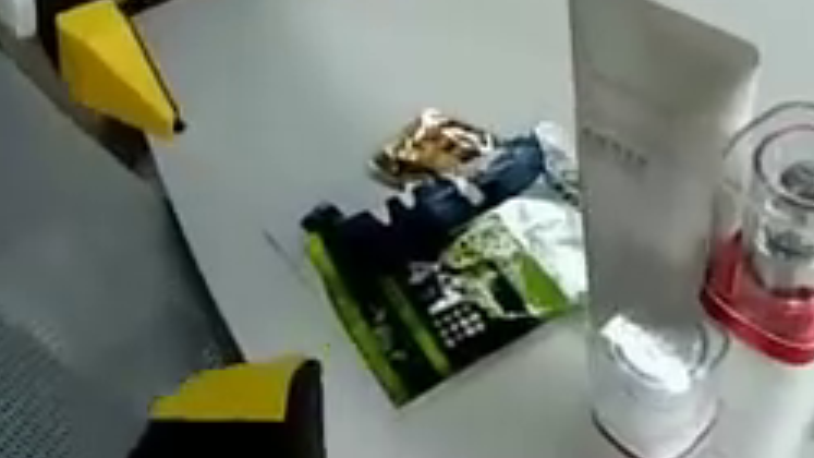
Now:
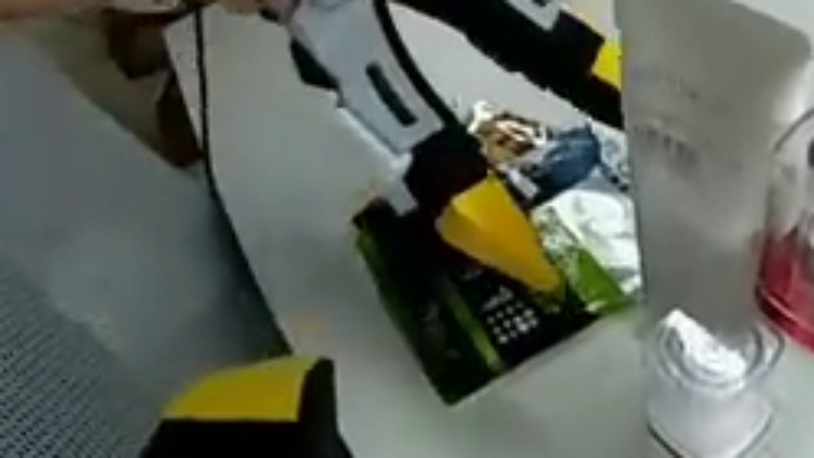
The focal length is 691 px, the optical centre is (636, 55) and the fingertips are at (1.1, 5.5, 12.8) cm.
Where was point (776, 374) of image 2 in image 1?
[721, 373]
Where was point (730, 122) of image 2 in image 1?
[678, 130]
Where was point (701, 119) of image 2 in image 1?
[649, 127]
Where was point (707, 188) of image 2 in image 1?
[654, 193]
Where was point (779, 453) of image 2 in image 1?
[724, 450]
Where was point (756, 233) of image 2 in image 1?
[702, 237]
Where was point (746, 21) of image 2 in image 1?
[695, 32]
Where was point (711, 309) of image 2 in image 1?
[657, 310]
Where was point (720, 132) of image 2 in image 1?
[668, 140]
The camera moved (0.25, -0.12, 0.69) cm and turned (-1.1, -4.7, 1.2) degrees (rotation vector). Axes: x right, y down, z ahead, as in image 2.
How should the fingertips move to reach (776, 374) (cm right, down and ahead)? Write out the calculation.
In image 1: (721, 373)
Lens distortion: too large to triangulate
Depth by eye: about 15.7 cm
Right of the camera: about 3.5 cm
Down from the camera: about 8.0 cm
From the fingertips = (right, down, depth) - fingertips = (3.5, 8.0, 15.7) - (1.1, 5.5, 12.8) = (2.4, 2.5, 2.9) cm
Would closing now pinch that exact spot? no
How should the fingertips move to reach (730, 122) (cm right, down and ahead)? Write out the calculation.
In image 1: (678, 130)
Lens distortion: small
Without the rotation = (678, 130) rotated by (1.1, 4.7, -1.2) degrees = (737, 116)
Shift in x = 737 - 730 = 7 px, too small to triangulate
Depth by eye: about 15.3 cm
Right of the camera = (x - centre x) * depth / focal length = (730 - 636) * 15.3 / 691 = 2.1 cm
Down from the camera = (y - centre y) * depth / focal length = (122 - 55) * 15.3 / 691 = 1.5 cm
From the fingertips = (right, down, depth) - fingertips = (2.1, 1.5, 15.3) - (1.1, 5.5, 12.8) = (1.0, -4.0, 2.5) cm
Would closing now pinch that exact spot? no
